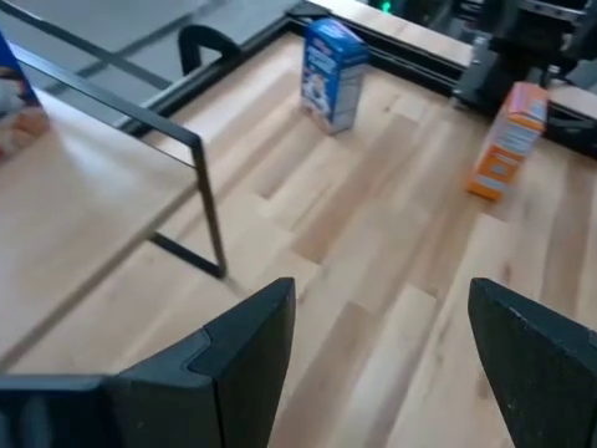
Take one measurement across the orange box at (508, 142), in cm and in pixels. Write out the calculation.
Physical span: about 14.0 cm
Endpoints: (481, 195), (539, 86)
Span in pixels = sqrt((539 - 481)^2 + (195 - 86)^2) = 123 px
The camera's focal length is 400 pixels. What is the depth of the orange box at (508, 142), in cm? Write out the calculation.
Distance = focal length * physical span / span in pixels = 400 * 14.0 / 123 = 45.5 cm
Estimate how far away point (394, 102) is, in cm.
61.6
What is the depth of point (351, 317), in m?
0.395
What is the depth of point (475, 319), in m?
0.103
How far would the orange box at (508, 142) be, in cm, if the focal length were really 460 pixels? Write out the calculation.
Distance = focal length * physical span / span in pixels = 460 * 14.0 / 123 = 52.4 cm
